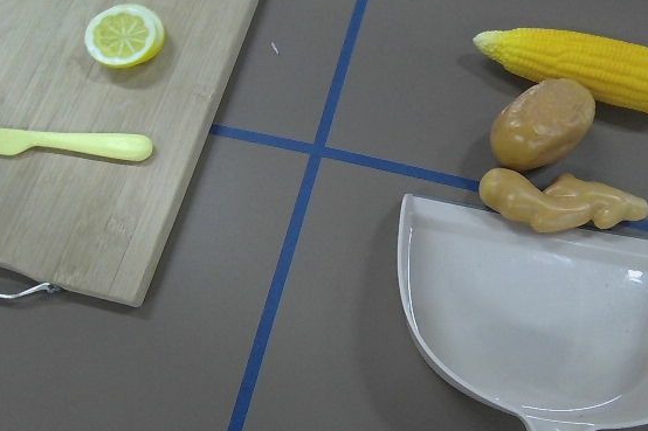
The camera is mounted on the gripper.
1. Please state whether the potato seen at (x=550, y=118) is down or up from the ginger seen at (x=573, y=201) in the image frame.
up
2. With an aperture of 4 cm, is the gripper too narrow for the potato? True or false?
true
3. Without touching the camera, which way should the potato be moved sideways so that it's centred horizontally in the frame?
left
